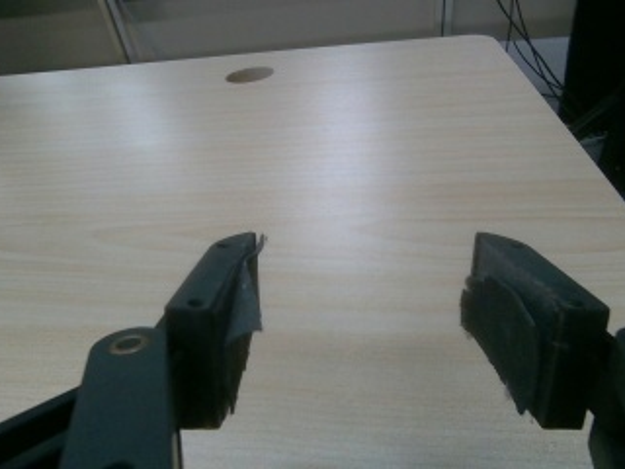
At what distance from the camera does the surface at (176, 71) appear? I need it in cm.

Around 43.8cm

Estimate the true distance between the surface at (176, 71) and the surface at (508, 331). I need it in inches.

Around 17.3in

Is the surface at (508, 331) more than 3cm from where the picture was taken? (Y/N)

Y

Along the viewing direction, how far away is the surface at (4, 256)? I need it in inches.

Around 8.9in

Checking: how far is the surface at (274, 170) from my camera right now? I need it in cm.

Around 26.4cm

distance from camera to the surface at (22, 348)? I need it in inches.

Around 6.9in

